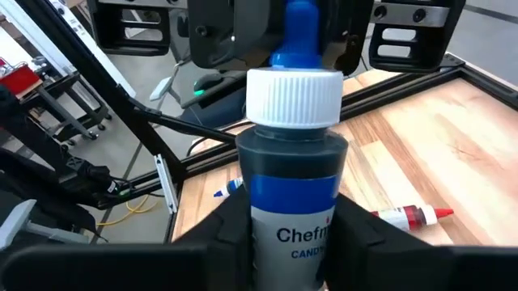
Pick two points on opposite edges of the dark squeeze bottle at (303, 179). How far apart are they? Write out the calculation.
True size: about 2.7 cm
Edge pixels: (244, 179), (339, 179)
Apparent size = 339 - 244 = 95 px
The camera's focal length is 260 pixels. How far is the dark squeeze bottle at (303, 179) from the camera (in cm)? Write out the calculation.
Depth = focal length * true size / apparent size = 260 * 2.7 / 95 = 7.4 cm
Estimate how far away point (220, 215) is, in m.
0.073
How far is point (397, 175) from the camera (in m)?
0.476
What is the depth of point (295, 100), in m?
0.066
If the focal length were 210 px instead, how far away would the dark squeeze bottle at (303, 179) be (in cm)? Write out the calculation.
Depth = focal length * true size / apparent size = 210 * 2.7 / 95 = 6.0 cm
